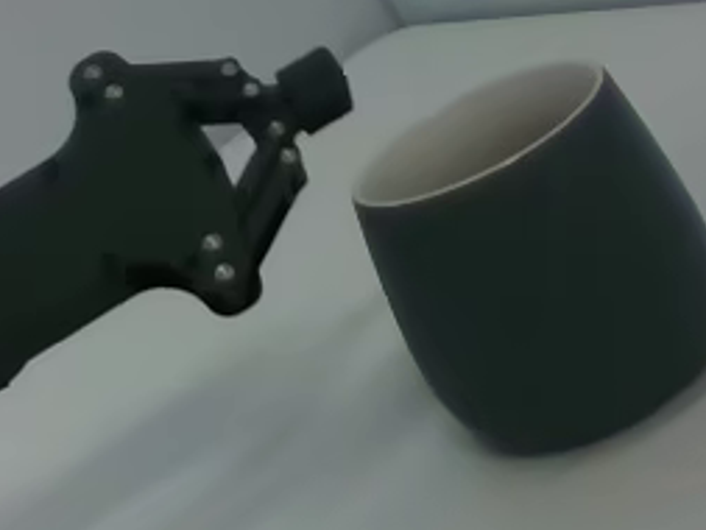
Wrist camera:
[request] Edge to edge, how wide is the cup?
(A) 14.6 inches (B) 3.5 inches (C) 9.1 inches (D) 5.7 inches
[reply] B
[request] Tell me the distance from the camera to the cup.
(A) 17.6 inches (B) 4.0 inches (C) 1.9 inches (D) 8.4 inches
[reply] A
